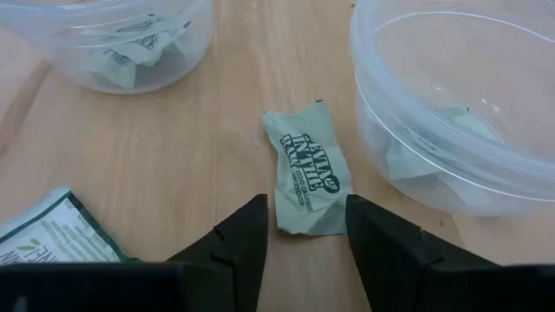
Query: How far away from the viewer does the spot at pixel (117,216) sit?
Result: About 10.7 centimetres.
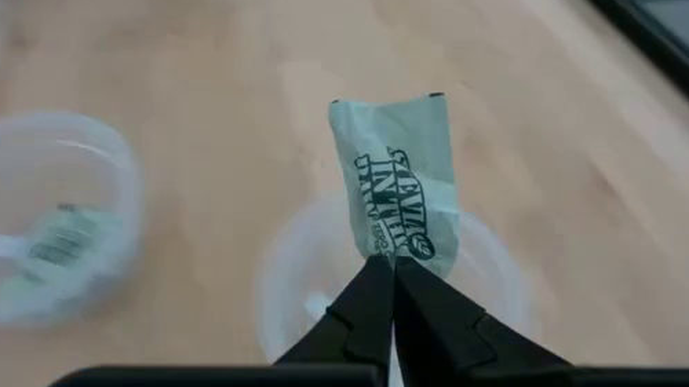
Query: How far away from the viewer does the spot at pixel (230,145) sit?
Result: About 28.3 centimetres.
